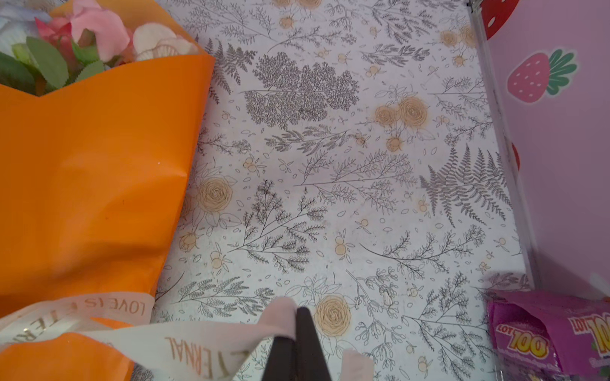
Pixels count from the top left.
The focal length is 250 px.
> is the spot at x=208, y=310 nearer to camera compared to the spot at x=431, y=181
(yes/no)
Yes
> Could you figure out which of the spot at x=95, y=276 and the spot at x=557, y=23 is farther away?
The spot at x=557, y=23
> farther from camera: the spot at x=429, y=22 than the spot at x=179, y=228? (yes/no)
Yes
